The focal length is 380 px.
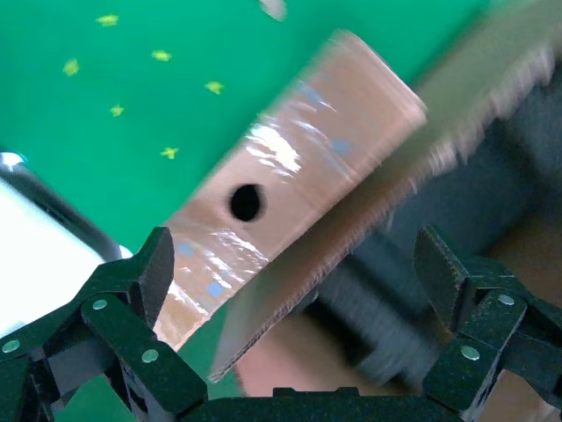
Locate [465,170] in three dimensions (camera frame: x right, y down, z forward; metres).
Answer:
(0.206, -0.046, 0.433)

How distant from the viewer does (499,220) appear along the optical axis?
456 mm

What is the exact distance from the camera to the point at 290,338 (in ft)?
1.608

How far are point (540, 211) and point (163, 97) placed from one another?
0.444 meters

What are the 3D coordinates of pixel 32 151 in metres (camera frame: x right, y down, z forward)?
(-0.287, -0.068, 0.431)

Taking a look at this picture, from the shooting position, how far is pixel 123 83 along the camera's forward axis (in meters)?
0.405

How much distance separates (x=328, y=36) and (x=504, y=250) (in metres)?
0.326

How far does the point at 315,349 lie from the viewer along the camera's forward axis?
0.496 m

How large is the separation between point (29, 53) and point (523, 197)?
1.866 feet

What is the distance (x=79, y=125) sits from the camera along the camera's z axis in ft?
1.379

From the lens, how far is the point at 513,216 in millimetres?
454

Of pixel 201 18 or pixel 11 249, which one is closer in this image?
pixel 201 18

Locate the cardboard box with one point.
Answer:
(291, 184)

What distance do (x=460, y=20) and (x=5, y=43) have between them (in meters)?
0.466

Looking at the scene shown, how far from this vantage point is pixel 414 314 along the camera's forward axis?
1.581 ft

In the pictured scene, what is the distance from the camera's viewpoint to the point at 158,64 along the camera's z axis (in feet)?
1.307

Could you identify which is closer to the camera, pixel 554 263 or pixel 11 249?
pixel 554 263

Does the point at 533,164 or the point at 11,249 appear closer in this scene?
the point at 533,164
